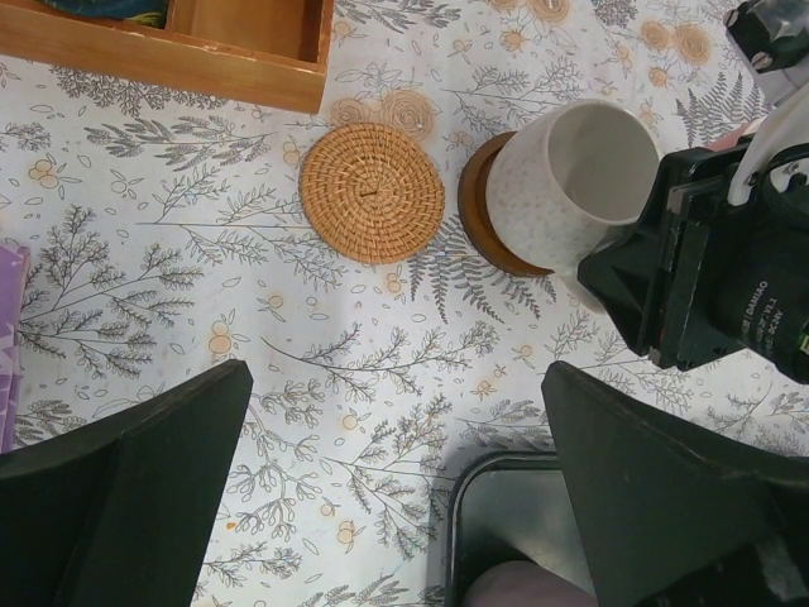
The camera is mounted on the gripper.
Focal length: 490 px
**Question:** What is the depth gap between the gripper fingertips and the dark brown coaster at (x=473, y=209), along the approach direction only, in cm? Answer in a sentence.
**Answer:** In the pointing direction, the distance still to close between the jaws and the dark brown coaster at (x=473, y=209) is 19.4 centimeters.

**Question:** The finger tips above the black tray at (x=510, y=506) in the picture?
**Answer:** Yep.

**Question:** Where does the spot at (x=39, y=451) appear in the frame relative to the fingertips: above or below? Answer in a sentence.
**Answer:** The spot at (x=39, y=451) appears below the fingertips in the frame.

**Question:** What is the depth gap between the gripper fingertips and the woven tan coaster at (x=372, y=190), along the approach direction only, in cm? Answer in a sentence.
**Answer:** In the pointing direction, the distance still to close between the jaws and the woven tan coaster at (x=372, y=190) is 19.4 centimeters.

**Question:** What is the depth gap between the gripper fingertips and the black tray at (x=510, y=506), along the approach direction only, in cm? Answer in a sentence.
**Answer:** In the pointing direction, the distance still to close between the jaws and the black tray at (x=510, y=506) is 2.9 centimeters.

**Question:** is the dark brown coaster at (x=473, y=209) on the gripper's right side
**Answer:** Yep.

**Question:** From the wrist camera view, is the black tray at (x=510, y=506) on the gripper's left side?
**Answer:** Nope.

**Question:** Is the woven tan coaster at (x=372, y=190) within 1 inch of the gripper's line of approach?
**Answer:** Nope.

